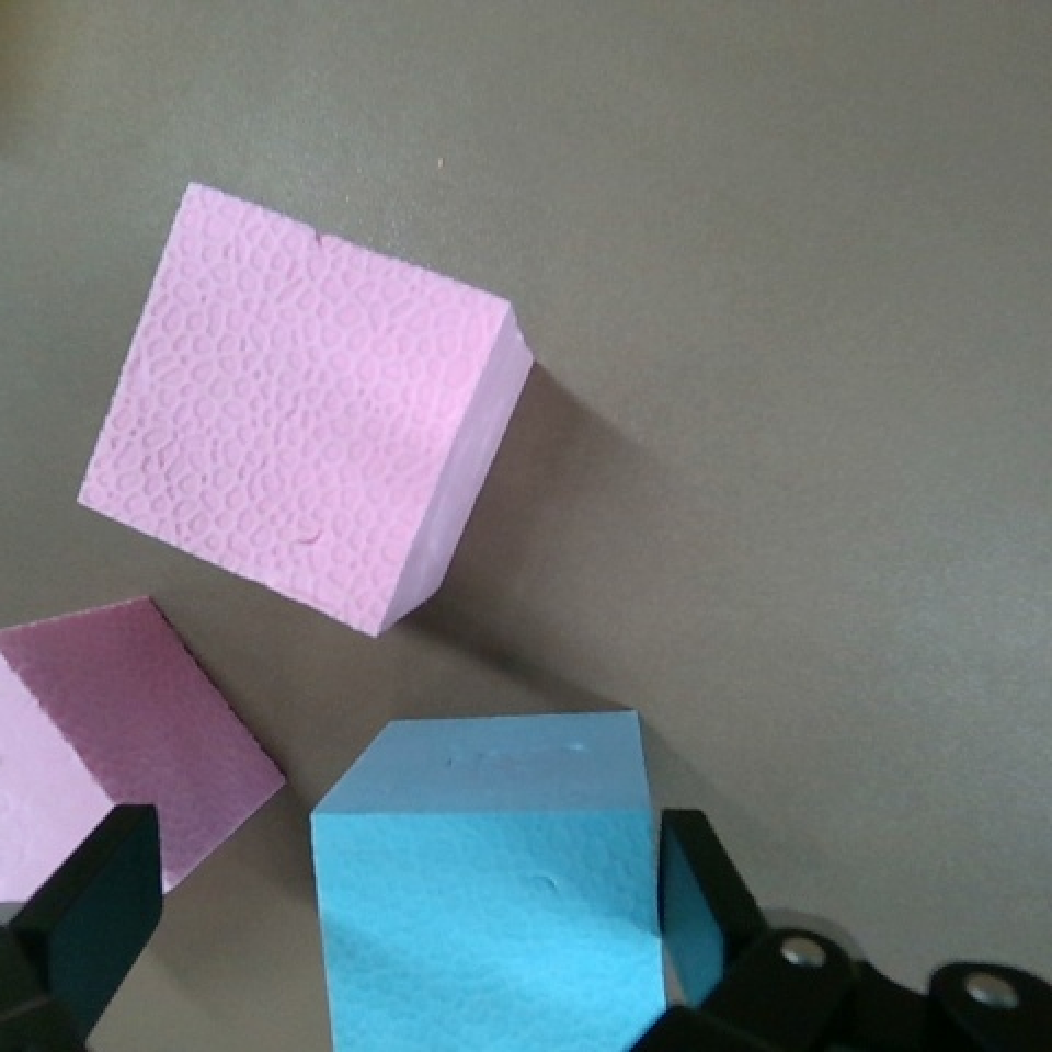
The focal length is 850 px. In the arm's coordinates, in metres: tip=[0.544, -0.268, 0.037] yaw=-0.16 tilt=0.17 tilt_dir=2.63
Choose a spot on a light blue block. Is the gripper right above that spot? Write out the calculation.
Light blue block: at (489, 879)
Spot straight below the gripper: (409, 856)
Offset right in the picture ≈ 0.018 m
Offset up in the picture ≈ 0.005 m, ignoring height (the point only appears below the landing spot because of the viewpoint)
Picture right, in the arm's axes = (cos(yaw), sin(yaw)) = (cos(-0.16), sin(-0.16)) = (0.987, -0.159)
Picture up, in the arm's axes = (-sin(yaw), cos(yaw)) = (0.159, 0.987)
Move = offset right * picture right + offset up * picture up = 0.018 * (0.987, -0.159) + 0.005 * (0.159, 0.987) = (0.019, 0.002) m
Goal = tip + move = (0.544, -0.268) + (0.019, 0.002) = (0.563, -0.266) m
Length of the move = sqrt(0.019^2 + 0.002^2) = 0.019 m
Lined up (within 0.02 m)? 0.019 < 0.02, so yes
